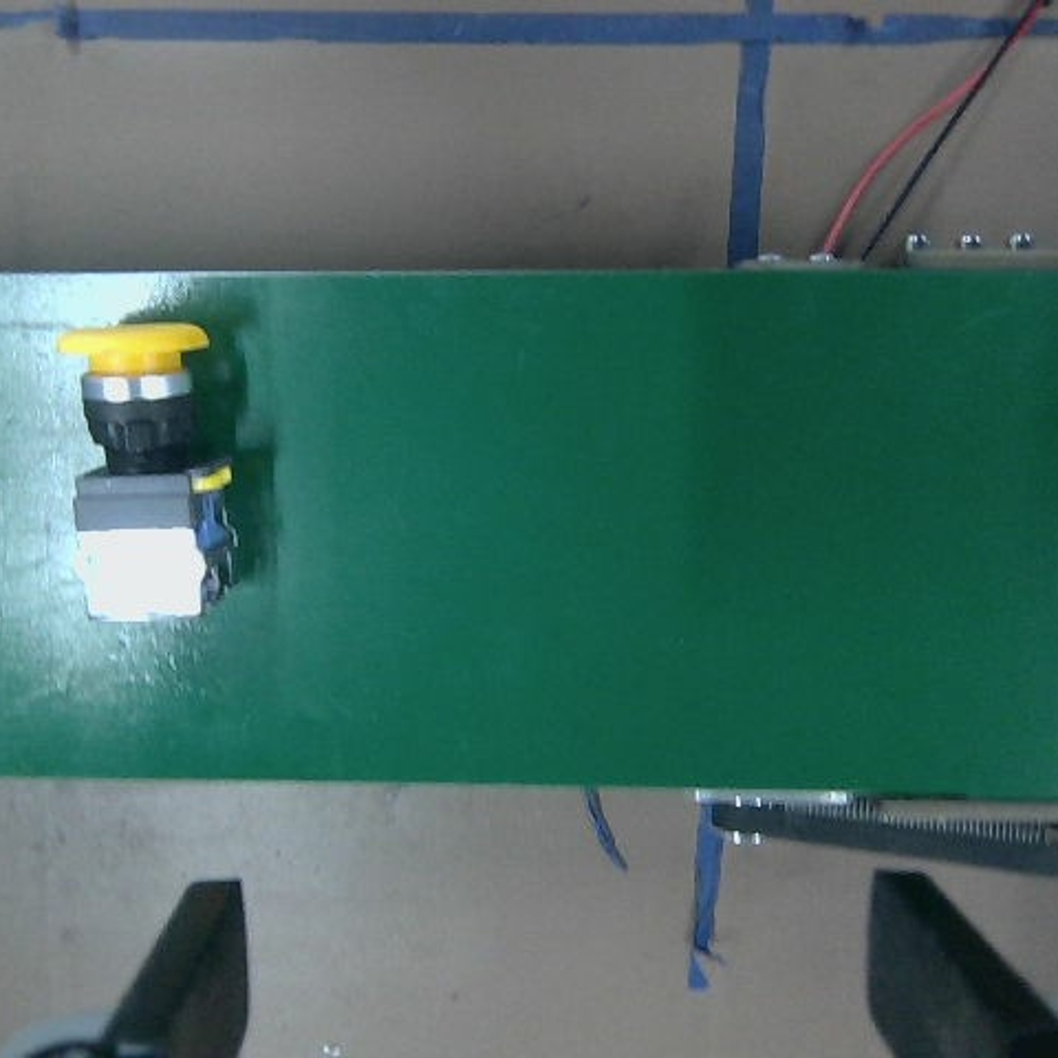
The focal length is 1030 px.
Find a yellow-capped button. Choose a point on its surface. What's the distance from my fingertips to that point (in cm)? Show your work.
Where the fingertips would meet: at (551, 898), depth ≈ 16.0 cm
Yellow-capped button: at (131, 347), depth ≈ 27.6 cm
Forward = object depth − fingertip depth = 27.6 − 16.0 = 11.6 cm
Right of the fingertips ≈ -10.5 cm
Down from the fingertips ≈ -10.7 cm
Distance = √(forward² + right² + down²) = √(11.6² + (-10.5)² + (-10.7)²) = 19.0 cm
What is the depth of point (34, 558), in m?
0.31
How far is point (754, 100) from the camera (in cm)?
34.6
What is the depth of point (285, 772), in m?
0.31
